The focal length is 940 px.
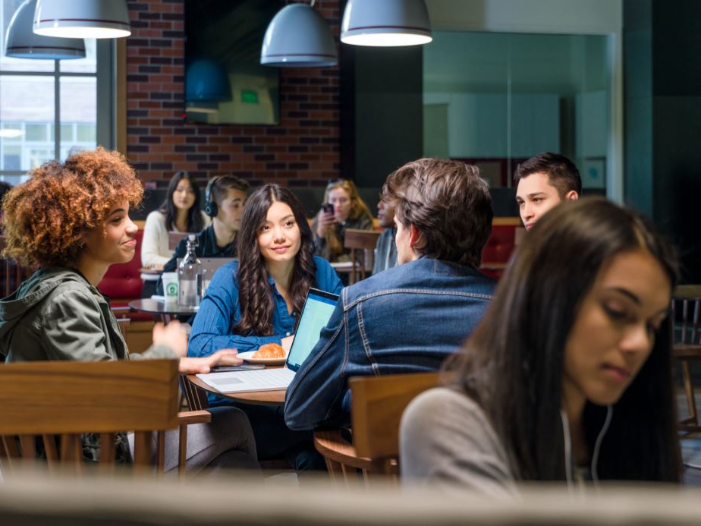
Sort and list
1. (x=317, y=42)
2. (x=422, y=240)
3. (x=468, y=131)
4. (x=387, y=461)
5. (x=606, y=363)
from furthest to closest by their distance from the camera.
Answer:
(x=468, y=131) → (x=317, y=42) → (x=422, y=240) → (x=387, y=461) → (x=606, y=363)

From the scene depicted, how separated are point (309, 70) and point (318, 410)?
652 centimetres

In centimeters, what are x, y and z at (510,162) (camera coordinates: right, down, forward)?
(136, -85, 800)

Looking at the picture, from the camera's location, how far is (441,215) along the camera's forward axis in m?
2.10

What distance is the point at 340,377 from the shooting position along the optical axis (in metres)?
2.05

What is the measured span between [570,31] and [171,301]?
4.90 metres

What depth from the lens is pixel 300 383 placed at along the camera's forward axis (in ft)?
6.89

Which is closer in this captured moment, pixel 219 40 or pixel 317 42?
pixel 317 42

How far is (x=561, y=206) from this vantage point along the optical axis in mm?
1057

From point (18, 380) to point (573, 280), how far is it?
87 centimetres

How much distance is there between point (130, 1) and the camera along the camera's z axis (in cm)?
785

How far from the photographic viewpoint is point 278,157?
8291 millimetres

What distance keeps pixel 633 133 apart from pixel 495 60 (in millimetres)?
1299

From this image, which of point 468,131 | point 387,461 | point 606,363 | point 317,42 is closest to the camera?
point 606,363

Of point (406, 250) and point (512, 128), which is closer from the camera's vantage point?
point (406, 250)

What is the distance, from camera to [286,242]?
322 cm

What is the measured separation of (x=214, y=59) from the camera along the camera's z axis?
7895 mm

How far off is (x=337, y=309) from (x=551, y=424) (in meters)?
1.01

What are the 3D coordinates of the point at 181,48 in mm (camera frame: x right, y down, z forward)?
(-1443, -1828, 7986)

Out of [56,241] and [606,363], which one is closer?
[606,363]

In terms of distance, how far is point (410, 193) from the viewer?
2148 mm

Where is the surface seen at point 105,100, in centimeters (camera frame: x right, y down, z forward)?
(-212, -141, 810)

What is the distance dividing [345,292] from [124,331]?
2631mm
